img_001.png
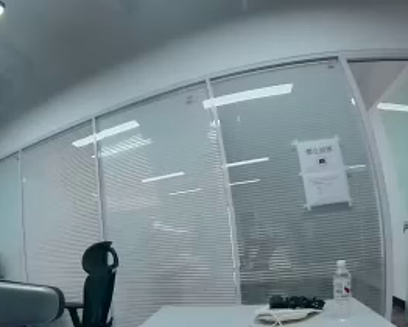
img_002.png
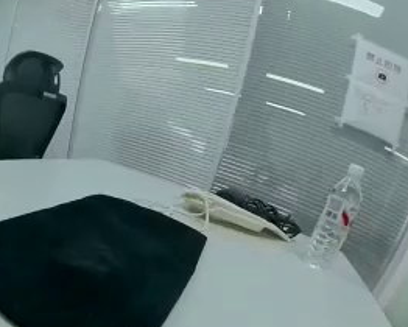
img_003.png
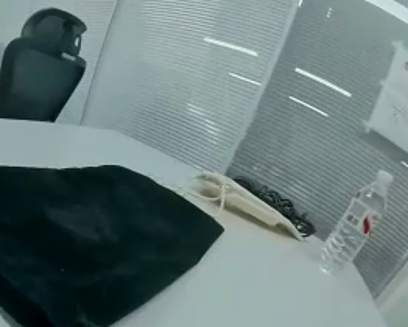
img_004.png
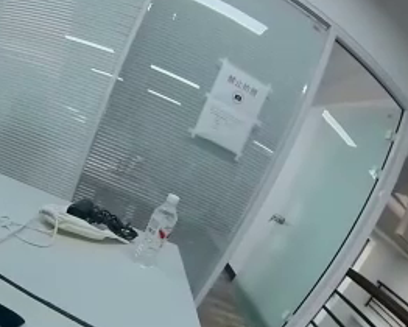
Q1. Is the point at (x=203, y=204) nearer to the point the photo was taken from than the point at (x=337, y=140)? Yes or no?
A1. yes

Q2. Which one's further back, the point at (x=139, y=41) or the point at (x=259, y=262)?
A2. the point at (x=259, y=262)

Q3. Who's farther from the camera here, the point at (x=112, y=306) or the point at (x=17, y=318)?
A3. the point at (x=112, y=306)

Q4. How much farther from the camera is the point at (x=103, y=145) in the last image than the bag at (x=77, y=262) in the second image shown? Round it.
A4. 4 feet

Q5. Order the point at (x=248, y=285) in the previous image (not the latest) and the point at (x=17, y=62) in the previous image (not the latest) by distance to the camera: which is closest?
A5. the point at (x=248, y=285) in the previous image (not the latest)

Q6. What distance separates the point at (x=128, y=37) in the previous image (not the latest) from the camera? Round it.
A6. ~5 feet

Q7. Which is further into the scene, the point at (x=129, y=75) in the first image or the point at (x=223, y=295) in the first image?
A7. the point at (x=129, y=75) in the first image

